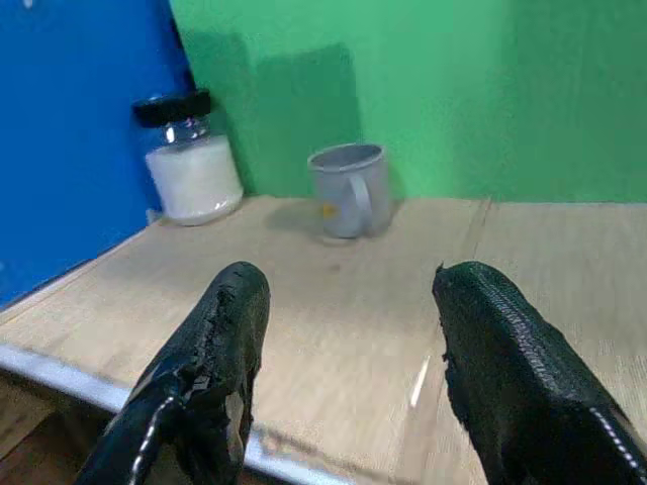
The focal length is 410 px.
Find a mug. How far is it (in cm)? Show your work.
Position in the image: (351, 188)
Opposite edges: (316, 198), (388, 182)
Apparent size = √((388 − 316)² + (198 − 182)²) = 74 px
Physical size ≈ 7.8 cm
Distance = focal length × physical size ÷ apparent size = 410 × 7.8 ÷ 74 = 43.2 cm
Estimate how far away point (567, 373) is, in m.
0.061
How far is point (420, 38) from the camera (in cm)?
41.2
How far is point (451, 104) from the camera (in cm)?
42.9
